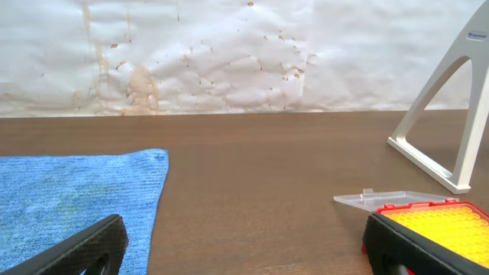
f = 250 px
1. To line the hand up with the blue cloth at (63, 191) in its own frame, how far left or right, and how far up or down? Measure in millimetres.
262 millimetres left, 149 millimetres down.
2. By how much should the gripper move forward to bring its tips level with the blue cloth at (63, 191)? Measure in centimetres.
About 19.1 centimetres.
